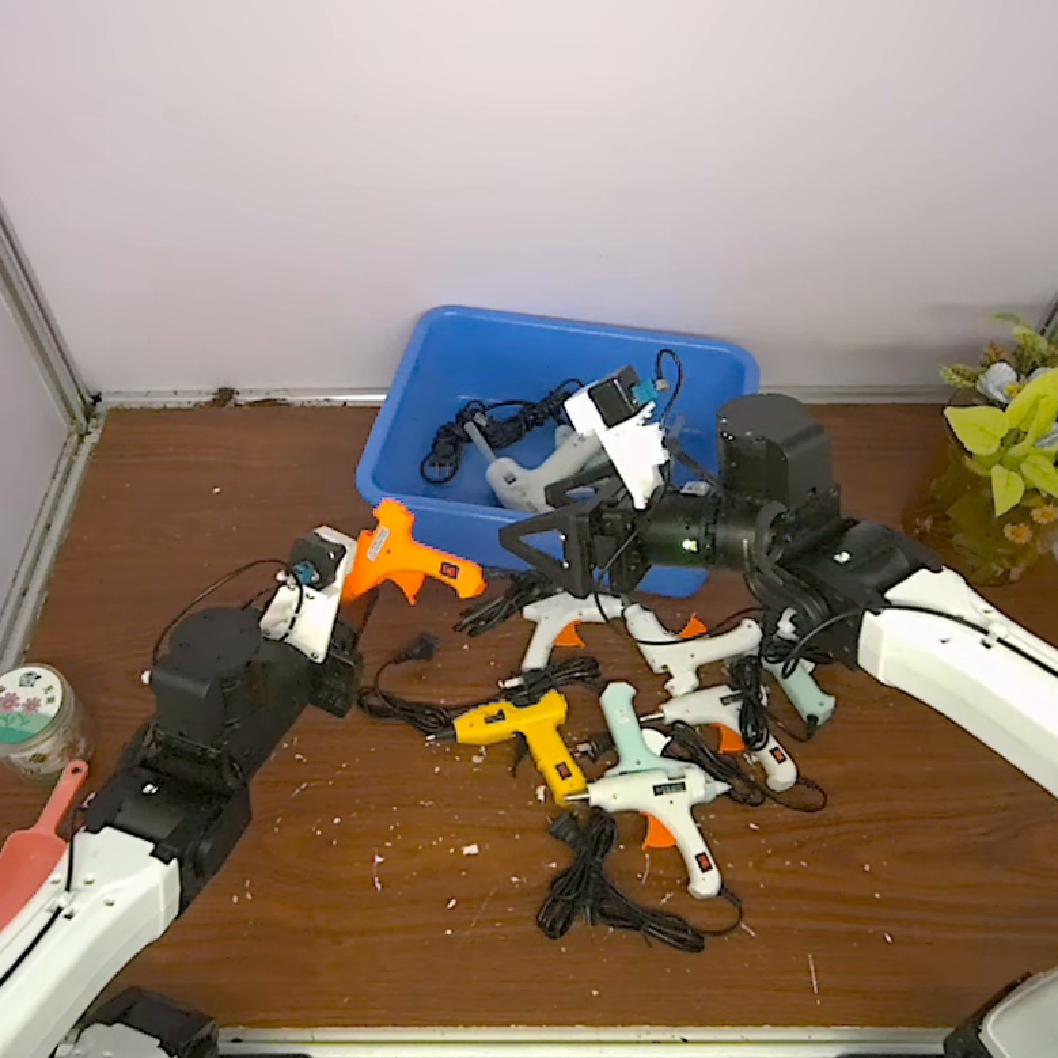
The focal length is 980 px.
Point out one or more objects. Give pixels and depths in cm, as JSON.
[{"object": "glass jar floral lid", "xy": [29, 715], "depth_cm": 88.1}, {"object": "coiled black cord", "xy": [588, 831], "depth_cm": 87.0}, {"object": "mint glue gun", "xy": [633, 751], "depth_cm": 91.3}, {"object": "yellow glue gun", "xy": [539, 717], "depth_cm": 94.2}, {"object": "small white red glue gun", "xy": [720, 709], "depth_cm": 94.1}]
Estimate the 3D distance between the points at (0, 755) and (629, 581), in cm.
60.6
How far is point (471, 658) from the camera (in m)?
1.014
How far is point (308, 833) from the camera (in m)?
0.899
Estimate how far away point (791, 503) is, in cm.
60.2
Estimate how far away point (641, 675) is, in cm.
99.5
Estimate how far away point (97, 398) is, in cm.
128.9
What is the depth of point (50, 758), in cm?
89.1
